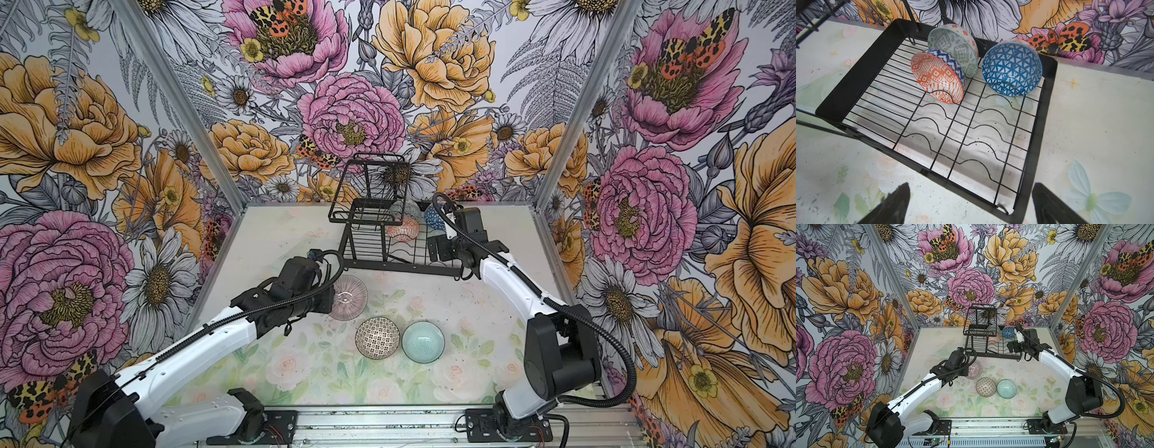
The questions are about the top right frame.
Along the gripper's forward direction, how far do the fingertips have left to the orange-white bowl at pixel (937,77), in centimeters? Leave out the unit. 24.5
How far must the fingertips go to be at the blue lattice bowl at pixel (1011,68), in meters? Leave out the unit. 0.270
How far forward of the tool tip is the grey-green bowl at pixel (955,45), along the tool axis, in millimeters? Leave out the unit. 281
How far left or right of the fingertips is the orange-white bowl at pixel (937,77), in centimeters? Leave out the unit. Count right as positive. -7.6
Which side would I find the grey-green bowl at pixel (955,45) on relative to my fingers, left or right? left
